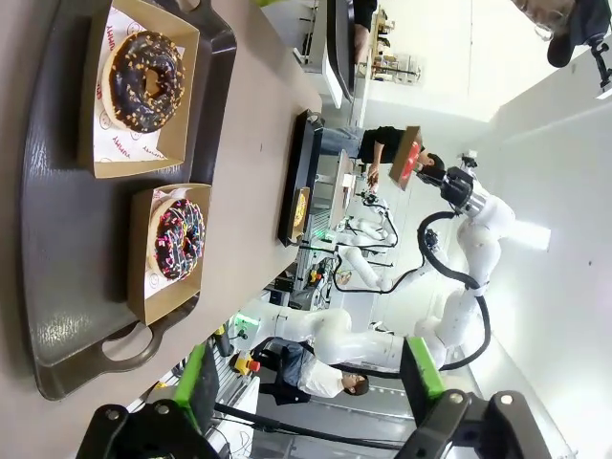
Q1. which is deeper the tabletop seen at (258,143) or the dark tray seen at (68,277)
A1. Between the tabletop seen at (258,143) and the dark tray seen at (68,277), the greater distance from the camera belongs to the tabletop.

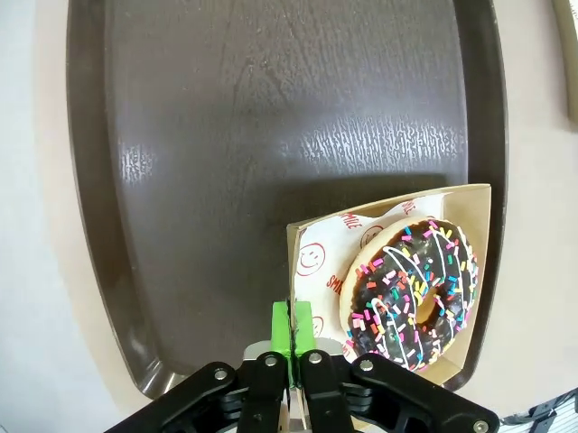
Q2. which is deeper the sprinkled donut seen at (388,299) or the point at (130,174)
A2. Between the sprinkled donut seen at (388,299) and the point at (130,174), the greater distance from the camera belongs to the point at (130,174).

